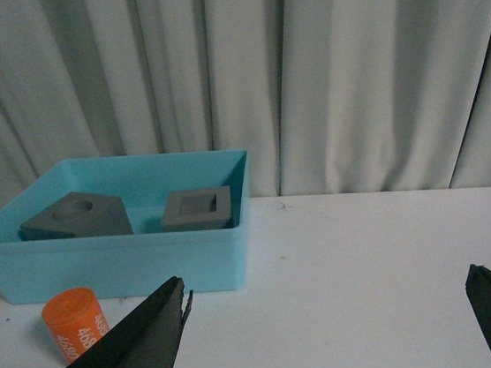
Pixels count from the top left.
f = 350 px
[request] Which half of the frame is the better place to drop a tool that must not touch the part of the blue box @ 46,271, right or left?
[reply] right
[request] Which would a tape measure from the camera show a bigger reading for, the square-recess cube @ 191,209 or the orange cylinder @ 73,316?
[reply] the square-recess cube
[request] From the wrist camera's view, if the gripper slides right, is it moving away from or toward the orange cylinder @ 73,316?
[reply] away from
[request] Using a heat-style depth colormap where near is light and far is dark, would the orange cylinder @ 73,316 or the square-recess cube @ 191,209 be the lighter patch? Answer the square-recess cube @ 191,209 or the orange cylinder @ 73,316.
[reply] the orange cylinder
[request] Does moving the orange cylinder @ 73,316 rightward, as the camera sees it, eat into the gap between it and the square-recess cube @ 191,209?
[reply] yes
